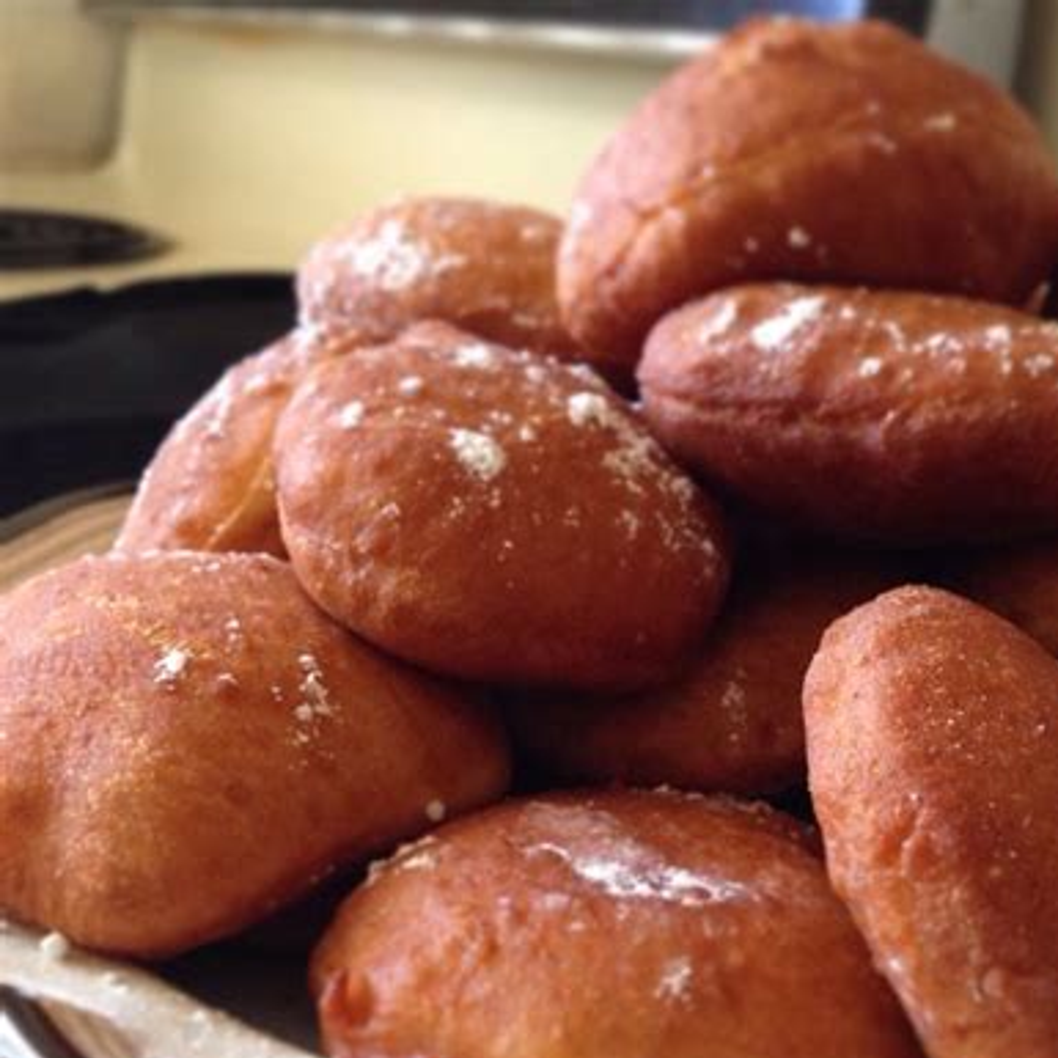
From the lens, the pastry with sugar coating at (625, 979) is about thirty-six centimetres away.
